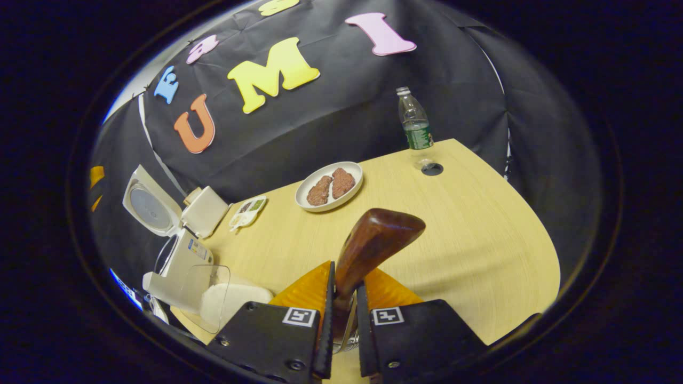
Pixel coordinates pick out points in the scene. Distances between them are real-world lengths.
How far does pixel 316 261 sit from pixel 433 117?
616 mm

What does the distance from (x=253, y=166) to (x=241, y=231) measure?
0.34 m

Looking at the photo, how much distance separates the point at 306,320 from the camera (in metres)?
0.06

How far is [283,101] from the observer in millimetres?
506

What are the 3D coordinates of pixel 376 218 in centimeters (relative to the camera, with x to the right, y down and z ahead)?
(1.4, 1.1, 7.1)

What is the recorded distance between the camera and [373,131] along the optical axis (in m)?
0.55

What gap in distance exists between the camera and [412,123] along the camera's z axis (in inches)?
11.91

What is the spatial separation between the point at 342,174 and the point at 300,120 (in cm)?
29.2

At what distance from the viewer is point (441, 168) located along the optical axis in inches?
13.42

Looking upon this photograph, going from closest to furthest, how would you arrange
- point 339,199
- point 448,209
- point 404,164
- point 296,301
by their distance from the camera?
point 296,301 < point 448,209 < point 339,199 < point 404,164

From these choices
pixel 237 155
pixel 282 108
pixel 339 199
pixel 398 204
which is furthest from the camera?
pixel 237 155

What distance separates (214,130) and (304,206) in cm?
63.4

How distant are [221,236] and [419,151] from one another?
2.342ft

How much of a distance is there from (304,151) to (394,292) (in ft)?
2.00

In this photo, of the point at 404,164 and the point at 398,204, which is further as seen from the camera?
the point at 404,164

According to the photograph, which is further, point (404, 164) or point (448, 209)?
point (404, 164)

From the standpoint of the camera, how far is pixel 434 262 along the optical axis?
19.3cm

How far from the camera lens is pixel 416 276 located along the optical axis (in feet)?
0.62

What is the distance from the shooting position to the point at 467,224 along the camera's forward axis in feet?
0.69

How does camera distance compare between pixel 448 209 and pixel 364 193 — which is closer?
pixel 448 209

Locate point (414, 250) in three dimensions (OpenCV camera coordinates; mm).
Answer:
(106, 92, 225)

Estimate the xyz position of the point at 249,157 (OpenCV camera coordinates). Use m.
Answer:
(-0.396, -0.184, 0.637)

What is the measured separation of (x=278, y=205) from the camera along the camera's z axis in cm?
51.5
